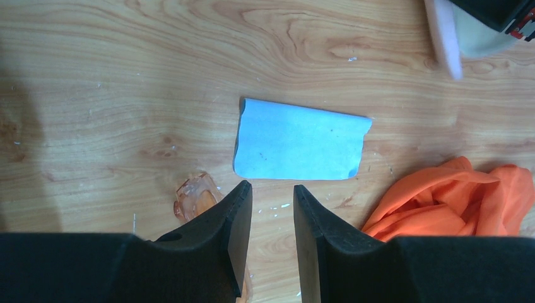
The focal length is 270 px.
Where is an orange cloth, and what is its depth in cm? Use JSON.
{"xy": [450, 200], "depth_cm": 32.0}
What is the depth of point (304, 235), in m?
0.094
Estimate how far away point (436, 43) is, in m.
0.263
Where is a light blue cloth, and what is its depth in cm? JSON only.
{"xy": [299, 142], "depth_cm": 25.2}
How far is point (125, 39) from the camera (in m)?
0.177
